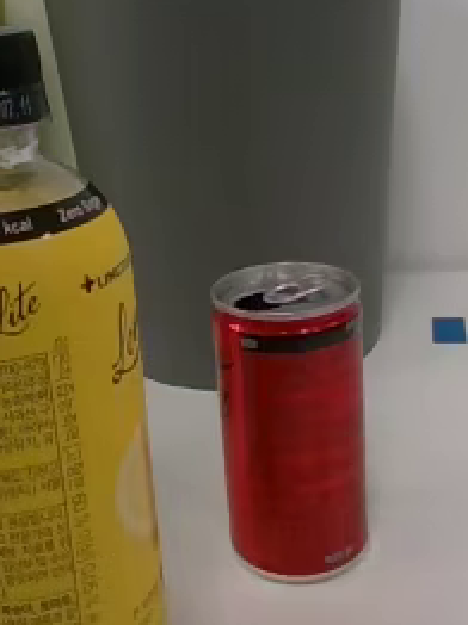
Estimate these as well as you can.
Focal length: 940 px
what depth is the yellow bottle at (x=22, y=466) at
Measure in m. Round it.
0.22

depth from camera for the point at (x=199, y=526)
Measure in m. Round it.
0.39

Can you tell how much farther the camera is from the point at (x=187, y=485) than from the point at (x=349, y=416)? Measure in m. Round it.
0.08

